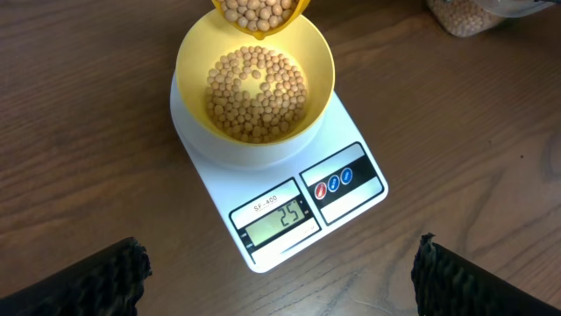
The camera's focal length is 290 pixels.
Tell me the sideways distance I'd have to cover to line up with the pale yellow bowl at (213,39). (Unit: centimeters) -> 5.7cm left
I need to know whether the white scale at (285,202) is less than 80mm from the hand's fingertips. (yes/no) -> no
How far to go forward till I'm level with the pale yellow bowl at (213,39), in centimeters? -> about 18.2cm
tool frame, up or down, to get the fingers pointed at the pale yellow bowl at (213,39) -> up
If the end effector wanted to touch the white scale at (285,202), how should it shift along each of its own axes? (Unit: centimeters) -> 0.3cm right, 7.7cm down, 14.3cm forward
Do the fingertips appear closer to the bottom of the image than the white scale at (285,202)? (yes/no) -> yes
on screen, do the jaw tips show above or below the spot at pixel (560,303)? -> above
